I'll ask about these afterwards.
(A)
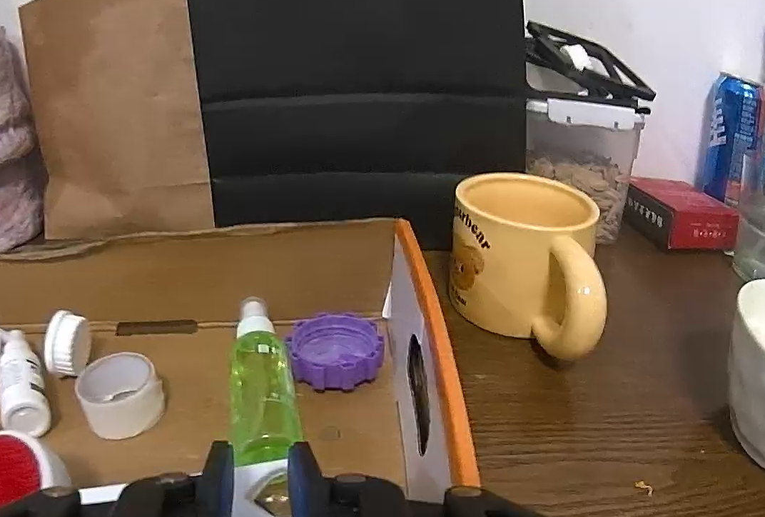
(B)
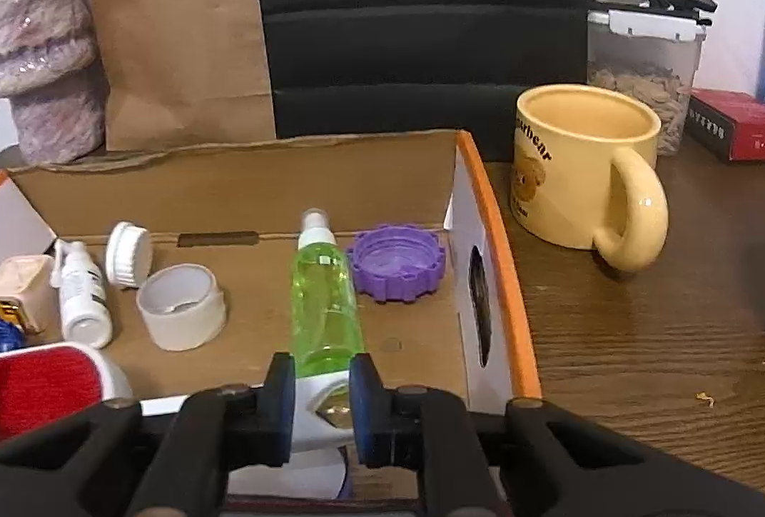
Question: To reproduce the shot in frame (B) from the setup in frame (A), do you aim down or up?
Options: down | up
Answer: down

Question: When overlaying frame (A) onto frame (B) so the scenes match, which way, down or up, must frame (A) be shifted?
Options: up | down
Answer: up

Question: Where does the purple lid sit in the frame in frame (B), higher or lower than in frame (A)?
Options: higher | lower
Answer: higher

